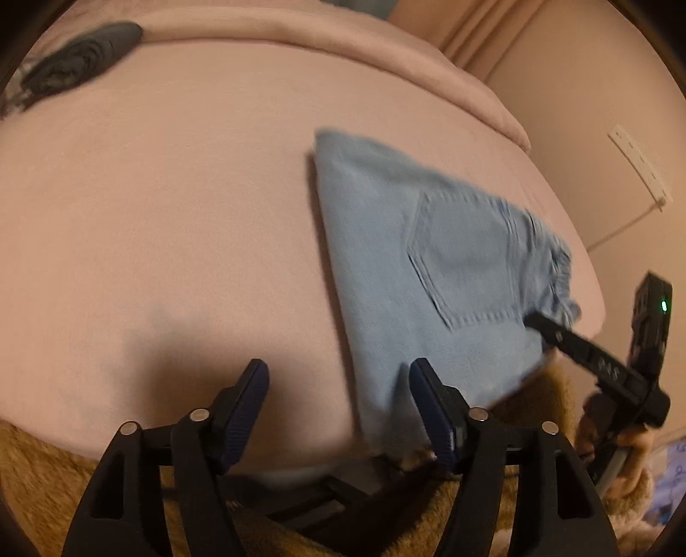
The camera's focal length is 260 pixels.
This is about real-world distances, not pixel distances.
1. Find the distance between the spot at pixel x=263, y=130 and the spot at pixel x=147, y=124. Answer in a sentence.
The segment joining the spot at pixel x=263, y=130 and the spot at pixel x=147, y=124 has a length of 12.1 cm.
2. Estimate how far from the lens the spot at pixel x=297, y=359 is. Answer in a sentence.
In camera coordinates, the spot at pixel x=297, y=359 has a depth of 13.4 cm.
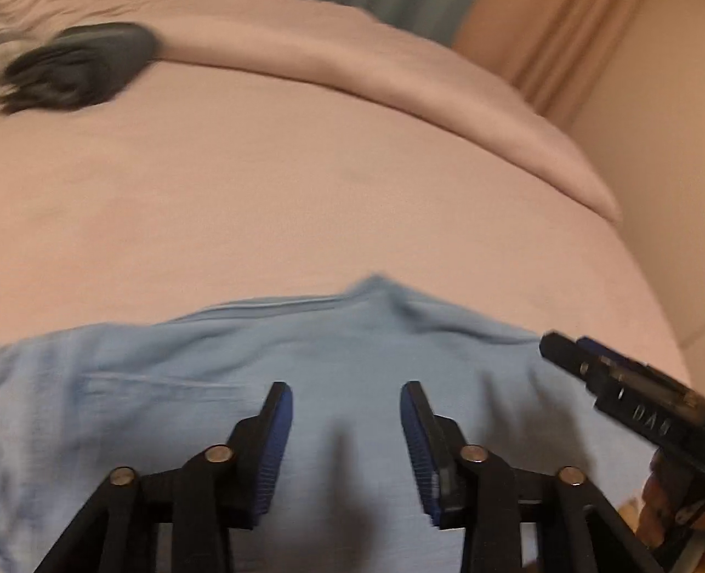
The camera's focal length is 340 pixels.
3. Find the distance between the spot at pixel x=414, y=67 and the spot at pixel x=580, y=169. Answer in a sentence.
The segment joining the spot at pixel x=414, y=67 and the spot at pixel x=580, y=169 has a length of 50.2 cm.
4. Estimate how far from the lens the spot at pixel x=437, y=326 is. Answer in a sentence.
In camera coordinates, the spot at pixel x=437, y=326 has a depth of 25.4 cm.
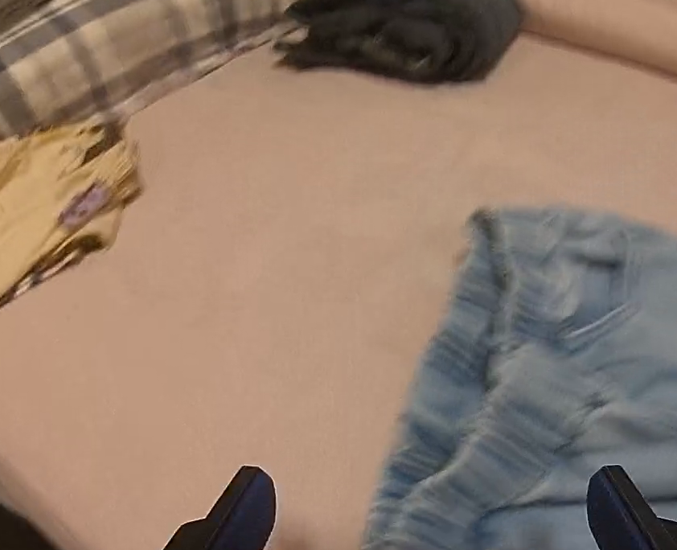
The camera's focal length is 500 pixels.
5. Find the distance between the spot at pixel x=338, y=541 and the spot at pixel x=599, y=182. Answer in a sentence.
The segment joining the spot at pixel x=338, y=541 and the spot at pixel x=599, y=182 has a length of 30.6 cm.
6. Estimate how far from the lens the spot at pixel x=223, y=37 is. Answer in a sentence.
In camera coordinates, the spot at pixel x=223, y=37 has a depth of 55.4 cm.
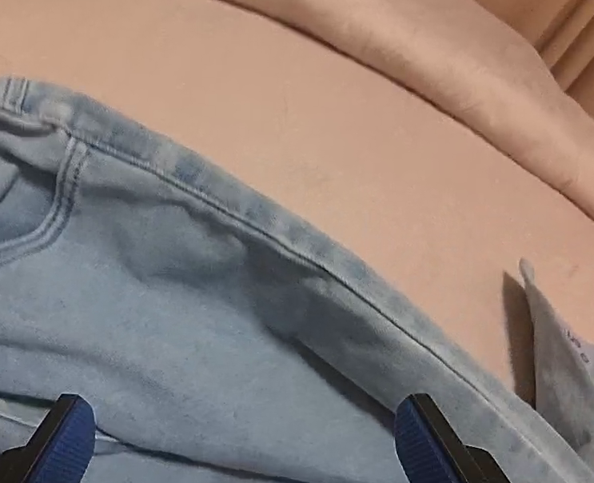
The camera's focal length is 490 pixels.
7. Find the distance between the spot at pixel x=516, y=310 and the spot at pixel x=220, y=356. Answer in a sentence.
The segment joining the spot at pixel x=516, y=310 and the spot at pixel x=220, y=356 has a length of 31.9 cm.
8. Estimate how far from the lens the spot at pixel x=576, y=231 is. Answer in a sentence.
In camera coordinates, the spot at pixel x=576, y=231 has a depth of 66.1 cm.
